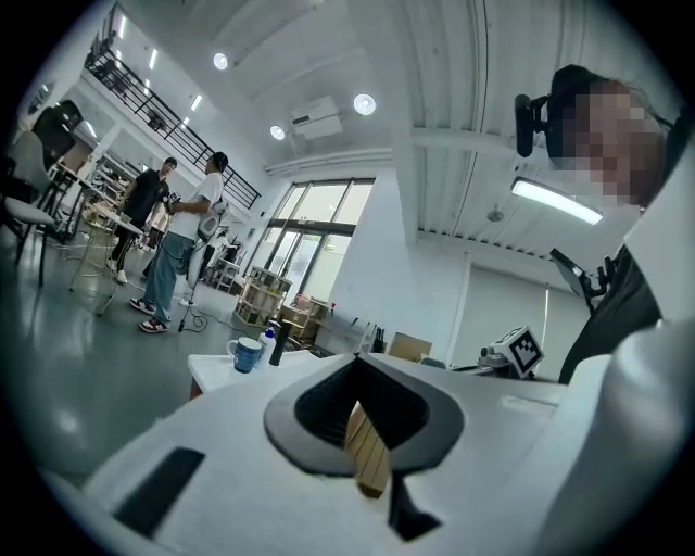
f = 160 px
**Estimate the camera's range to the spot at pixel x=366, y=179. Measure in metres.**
4.39 metres

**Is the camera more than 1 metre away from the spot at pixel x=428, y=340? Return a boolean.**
true

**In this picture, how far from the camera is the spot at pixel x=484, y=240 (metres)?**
2.40 metres

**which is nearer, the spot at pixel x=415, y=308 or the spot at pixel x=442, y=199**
the spot at pixel x=442, y=199

